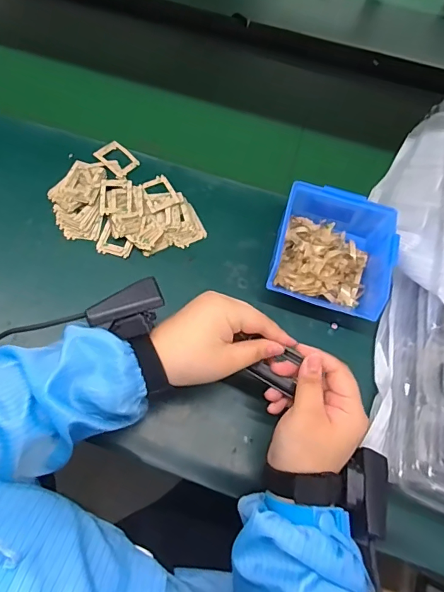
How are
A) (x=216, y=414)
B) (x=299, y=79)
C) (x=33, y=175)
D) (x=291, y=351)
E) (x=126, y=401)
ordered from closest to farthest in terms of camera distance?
(x=126, y=401), (x=291, y=351), (x=216, y=414), (x=33, y=175), (x=299, y=79)

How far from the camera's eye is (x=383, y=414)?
46.5cm

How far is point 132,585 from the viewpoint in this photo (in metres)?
0.288

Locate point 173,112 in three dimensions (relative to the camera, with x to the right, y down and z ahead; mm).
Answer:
(-89, -326, 742)

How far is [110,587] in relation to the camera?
27.5 cm

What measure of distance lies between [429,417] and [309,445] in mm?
122

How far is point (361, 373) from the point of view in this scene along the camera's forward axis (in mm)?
503

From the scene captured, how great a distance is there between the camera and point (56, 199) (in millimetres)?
513

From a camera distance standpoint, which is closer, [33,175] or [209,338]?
[209,338]

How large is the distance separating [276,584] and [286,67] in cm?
72.8

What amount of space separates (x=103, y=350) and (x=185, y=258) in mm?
194

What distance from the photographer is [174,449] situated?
0.453m

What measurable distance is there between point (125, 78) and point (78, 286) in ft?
1.445

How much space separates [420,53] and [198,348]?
82.4 centimetres

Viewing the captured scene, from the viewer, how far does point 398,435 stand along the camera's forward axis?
0.451m

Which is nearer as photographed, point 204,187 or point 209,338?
point 209,338

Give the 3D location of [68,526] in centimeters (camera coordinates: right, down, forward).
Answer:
(-10.2, 14.9, 29.0)

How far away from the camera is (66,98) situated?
659 mm

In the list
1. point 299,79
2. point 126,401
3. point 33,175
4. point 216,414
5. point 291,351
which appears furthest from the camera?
point 299,79

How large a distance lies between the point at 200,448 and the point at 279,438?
3.59 inches

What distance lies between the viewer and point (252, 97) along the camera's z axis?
0.771 meters

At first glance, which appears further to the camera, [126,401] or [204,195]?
[204,195]

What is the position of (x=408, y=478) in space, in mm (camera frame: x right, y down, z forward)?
(160, 157, 428)
